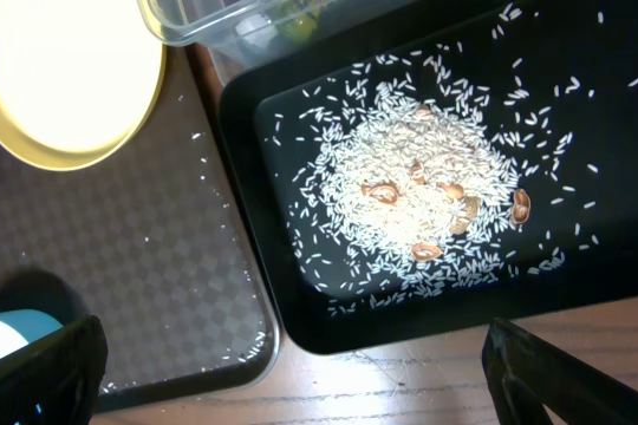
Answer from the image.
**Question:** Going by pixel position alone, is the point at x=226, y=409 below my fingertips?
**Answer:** yes

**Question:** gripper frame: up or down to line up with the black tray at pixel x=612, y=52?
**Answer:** up

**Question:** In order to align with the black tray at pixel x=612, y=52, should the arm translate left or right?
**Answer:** right

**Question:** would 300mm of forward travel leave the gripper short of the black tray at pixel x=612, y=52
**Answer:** no

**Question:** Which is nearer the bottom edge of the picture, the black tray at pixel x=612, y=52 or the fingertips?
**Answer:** the fingertips

